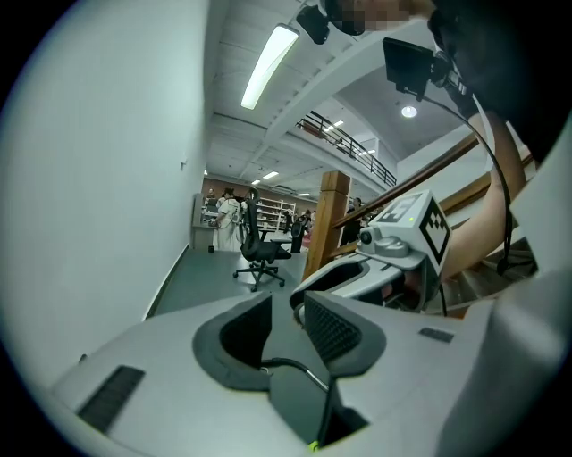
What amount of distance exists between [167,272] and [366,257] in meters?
1.740

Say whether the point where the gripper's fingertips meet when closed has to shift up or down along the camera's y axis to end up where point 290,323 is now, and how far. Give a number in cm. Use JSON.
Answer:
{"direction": "down", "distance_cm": 79.7}

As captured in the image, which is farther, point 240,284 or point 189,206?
point 189,206

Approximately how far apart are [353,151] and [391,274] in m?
4.670

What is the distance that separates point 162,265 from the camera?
995 millimetres

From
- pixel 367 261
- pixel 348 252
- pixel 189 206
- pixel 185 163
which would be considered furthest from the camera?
pixel 189 206

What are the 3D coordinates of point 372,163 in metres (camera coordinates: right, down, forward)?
(3.078, -2.292, 4.097)

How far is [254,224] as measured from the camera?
144.8 centimetres

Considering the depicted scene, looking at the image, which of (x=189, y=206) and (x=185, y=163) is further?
(x=189, y=206)

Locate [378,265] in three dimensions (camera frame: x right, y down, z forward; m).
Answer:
(0.091, 0.038, 0.115)

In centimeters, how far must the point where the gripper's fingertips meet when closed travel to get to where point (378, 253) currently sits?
9.8

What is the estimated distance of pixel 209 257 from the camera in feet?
6.728

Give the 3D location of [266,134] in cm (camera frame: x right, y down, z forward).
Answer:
(-38.6, -185.1, 234.7)

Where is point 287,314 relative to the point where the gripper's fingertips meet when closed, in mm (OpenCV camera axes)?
(2, 778, 1043)

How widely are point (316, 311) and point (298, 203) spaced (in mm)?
5433

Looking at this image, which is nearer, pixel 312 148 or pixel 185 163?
pixel 185 163

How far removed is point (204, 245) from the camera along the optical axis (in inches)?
93.25

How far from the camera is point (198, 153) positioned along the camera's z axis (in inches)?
71.91

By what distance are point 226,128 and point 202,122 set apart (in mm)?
828

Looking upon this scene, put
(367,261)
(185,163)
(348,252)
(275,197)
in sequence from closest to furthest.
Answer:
(367,261) → (348,252) → (185,163) → (275,197)

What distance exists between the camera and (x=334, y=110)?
112.13 inches

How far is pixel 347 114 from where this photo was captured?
2933 millimetres

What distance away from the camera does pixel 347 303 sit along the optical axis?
0.221 feet

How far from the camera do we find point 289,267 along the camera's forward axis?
2.291 meters

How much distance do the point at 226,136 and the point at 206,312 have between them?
3779 mm

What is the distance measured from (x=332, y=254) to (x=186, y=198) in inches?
79.26

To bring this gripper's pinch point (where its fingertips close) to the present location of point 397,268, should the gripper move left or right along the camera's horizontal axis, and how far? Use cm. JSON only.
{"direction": "right", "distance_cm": 8.9}
